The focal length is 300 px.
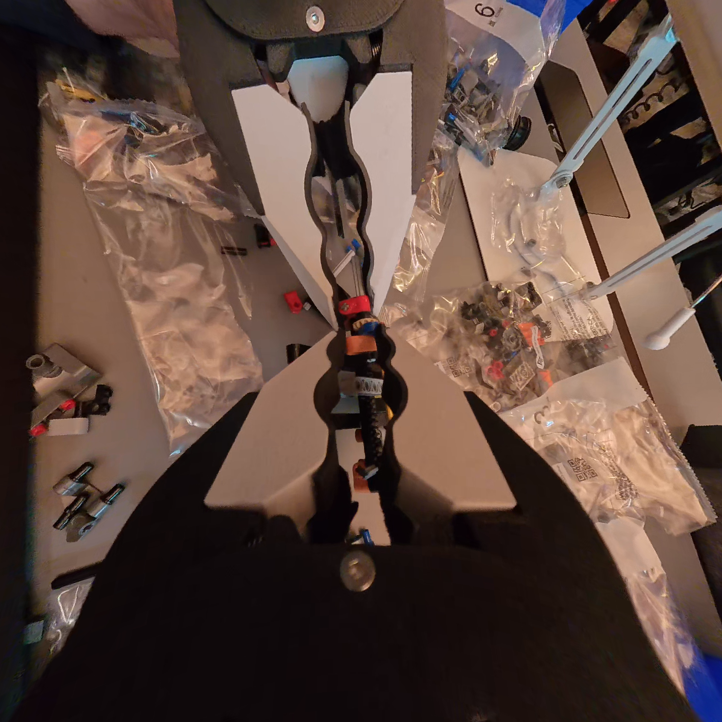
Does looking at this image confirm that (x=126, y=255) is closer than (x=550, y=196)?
Yes

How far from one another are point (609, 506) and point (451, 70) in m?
0.430

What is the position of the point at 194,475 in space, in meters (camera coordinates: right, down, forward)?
(-0.038, 0.026, 0.068)

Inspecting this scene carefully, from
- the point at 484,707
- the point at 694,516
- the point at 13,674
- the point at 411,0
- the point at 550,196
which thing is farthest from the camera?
the point at 550,196

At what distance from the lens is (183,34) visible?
9.8cm

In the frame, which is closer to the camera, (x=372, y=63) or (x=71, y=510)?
(x=372, y=63)

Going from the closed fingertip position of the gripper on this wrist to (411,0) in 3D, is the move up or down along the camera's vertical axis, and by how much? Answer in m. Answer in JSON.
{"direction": "up", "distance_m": 0.108}

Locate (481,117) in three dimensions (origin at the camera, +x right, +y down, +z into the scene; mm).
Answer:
(122, -246, 306)

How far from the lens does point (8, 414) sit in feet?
0.465

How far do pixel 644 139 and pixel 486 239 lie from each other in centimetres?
205.3

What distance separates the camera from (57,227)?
17.7 cm

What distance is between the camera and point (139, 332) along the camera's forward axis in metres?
0.165

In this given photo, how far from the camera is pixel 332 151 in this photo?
5.59 inches

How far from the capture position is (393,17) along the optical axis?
104mm

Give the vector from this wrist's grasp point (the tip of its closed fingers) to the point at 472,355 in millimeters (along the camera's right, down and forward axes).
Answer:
(92, 11, 98)

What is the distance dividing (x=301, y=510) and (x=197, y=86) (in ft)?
0.461

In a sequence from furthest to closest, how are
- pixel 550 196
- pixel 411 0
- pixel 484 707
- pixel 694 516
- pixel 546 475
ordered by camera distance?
pixel 550 196, pixel 694 516, pixel 411 0, pixel 546 475, pixel 484 707

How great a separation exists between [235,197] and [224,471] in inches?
8.18

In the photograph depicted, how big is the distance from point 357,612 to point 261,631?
14 mm

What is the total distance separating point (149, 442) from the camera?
0.551 feet

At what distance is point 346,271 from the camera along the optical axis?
235mm

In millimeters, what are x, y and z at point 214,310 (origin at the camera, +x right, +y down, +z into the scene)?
(-93, -32, 193)

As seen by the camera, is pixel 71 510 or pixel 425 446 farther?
pixel 71 510

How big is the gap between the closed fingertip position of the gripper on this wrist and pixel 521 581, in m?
0.118

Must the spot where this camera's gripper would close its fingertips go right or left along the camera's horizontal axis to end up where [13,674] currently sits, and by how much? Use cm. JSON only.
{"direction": "left", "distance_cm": 14.4}

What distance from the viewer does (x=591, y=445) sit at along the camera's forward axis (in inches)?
9.82

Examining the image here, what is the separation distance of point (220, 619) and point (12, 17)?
0.965 feet
